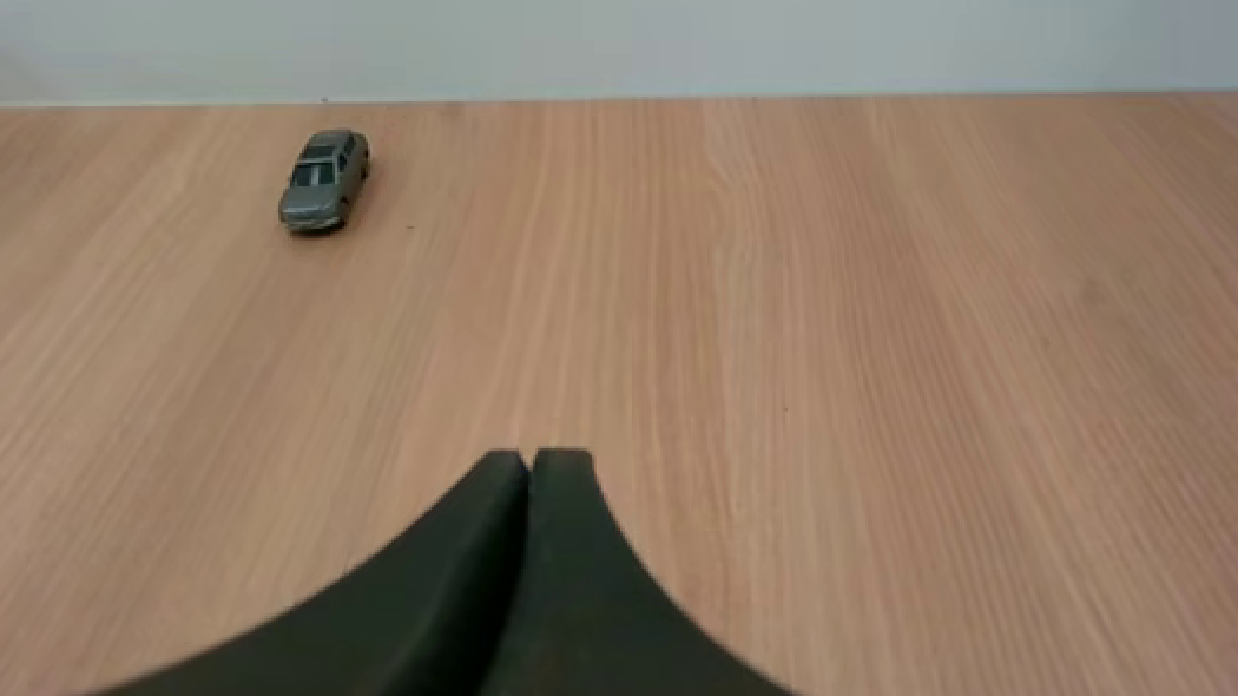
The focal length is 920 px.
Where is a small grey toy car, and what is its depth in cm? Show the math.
Location: (331, 171)
Opposite edges: (296, 169), (356, 196)
Size in the image = sqrt((356 - 296)**2 + (196 - 169)**2) = 66 px
True size ~ 2.7 cm
Depth = focal length * true size / size in the image = 920 * 2.7 / 66 = 37.6 cm
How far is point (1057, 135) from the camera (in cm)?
44.3
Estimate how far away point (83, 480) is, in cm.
28.2
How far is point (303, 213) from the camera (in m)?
0.380
